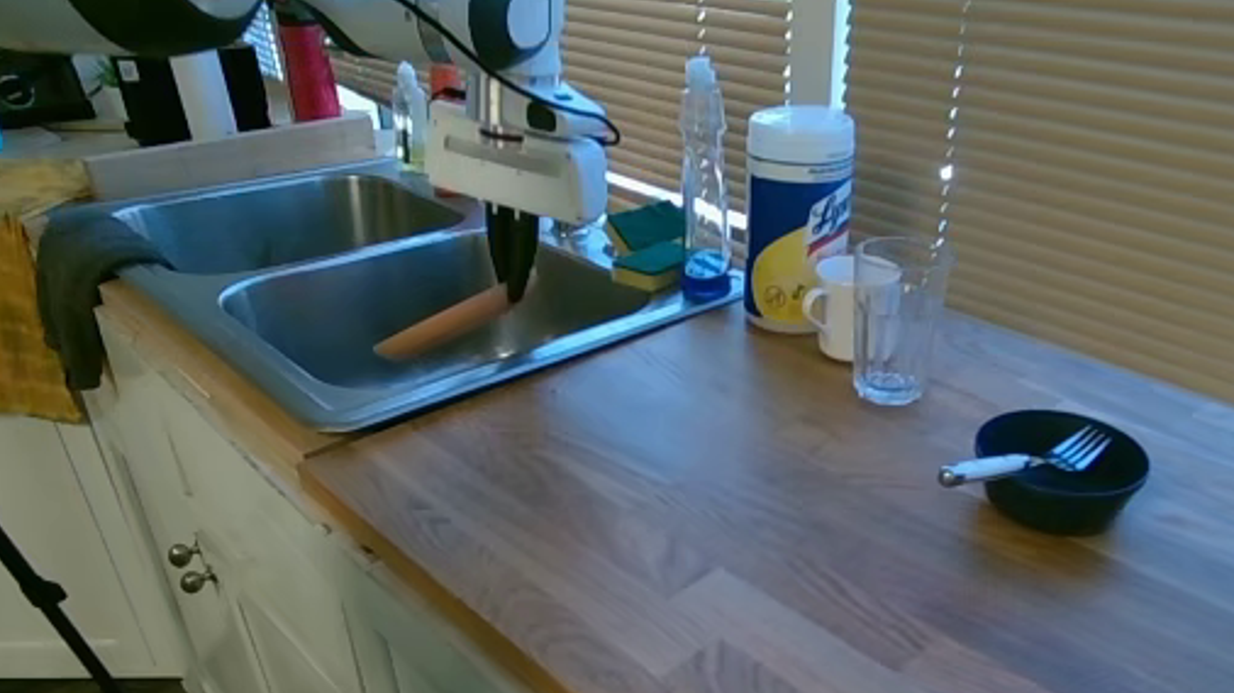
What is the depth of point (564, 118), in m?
0.85
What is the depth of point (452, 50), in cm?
76.8
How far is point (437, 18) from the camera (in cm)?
75.1
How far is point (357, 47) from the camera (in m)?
0.80
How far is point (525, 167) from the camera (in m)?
0.90
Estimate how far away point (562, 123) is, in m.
0.85
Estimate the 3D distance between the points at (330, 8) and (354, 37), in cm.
3.4
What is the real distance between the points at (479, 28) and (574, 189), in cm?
16.4
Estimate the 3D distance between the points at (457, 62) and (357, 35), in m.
0.08
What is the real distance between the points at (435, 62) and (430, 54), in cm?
1.0
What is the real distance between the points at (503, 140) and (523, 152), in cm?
2.0
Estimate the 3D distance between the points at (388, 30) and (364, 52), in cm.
4.7
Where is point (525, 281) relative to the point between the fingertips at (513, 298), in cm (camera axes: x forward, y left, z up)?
-0.8, -1.4, 1.6
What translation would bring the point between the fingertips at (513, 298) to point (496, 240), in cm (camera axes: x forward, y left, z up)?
-3.1, 1.0, 5.3
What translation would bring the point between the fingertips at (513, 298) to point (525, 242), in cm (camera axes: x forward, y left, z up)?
-3.9, -2.1, 4.8
